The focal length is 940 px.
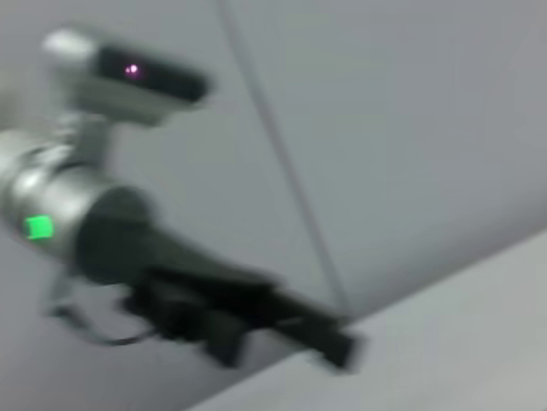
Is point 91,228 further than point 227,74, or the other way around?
point 227,74

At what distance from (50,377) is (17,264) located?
10.8cm

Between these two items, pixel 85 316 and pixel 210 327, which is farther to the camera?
pixel 85 316

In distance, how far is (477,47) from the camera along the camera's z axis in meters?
0.883

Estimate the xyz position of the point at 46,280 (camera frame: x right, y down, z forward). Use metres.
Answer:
(-0.200, 0.066, 0.823)

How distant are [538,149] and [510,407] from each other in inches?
14.32

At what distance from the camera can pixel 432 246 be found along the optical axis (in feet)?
2.974

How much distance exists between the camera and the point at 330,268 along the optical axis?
2.911ft

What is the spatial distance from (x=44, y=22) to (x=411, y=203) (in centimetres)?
37.1

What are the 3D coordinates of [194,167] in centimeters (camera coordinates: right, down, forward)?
(-7.0, -3.3, 83.8)

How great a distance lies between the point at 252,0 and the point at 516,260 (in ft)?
1.050

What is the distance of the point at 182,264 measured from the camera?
1.813 feet

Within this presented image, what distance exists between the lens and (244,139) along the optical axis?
845 mm

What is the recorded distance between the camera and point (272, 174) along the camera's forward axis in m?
0.857

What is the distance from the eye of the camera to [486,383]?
2.147ft

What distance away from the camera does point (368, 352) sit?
779 millimetres

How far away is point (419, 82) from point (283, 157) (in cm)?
14.2

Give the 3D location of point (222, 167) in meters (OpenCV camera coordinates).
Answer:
(-0.045, -0.034, 0.844)

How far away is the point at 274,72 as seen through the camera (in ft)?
2.759

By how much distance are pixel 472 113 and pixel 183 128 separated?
0.885 feet

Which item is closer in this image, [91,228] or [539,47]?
[91,228]
